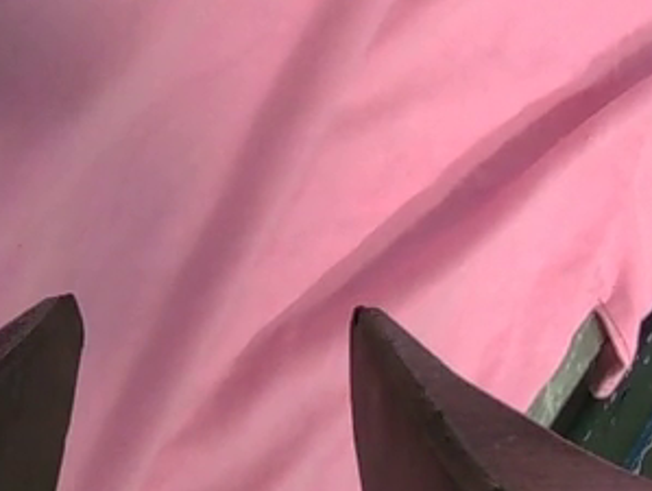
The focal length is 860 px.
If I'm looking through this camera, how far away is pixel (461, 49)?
28.4 cm.
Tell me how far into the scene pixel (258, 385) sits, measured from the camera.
26.0 cm or so.
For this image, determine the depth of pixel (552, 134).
The depth is 33.3 cm.
